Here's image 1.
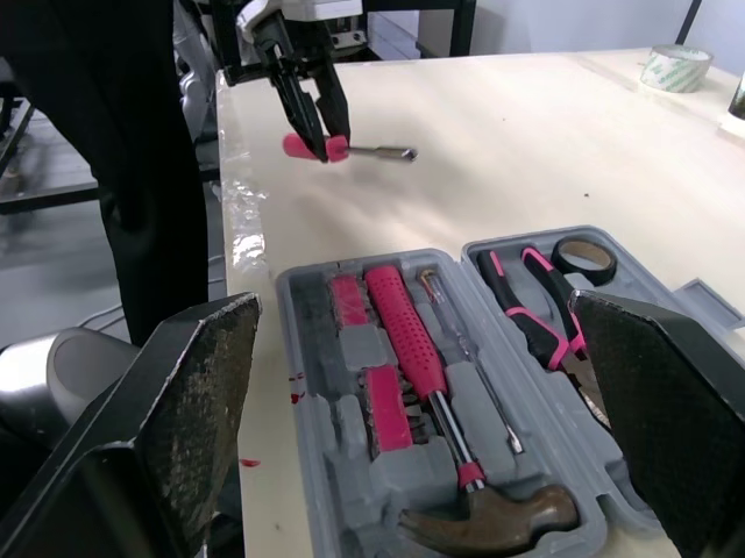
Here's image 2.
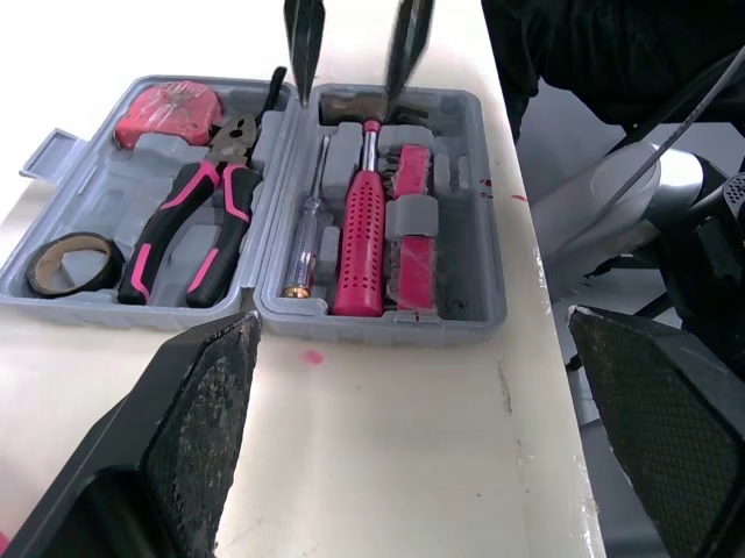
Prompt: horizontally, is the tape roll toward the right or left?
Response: left

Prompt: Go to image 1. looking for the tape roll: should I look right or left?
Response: right

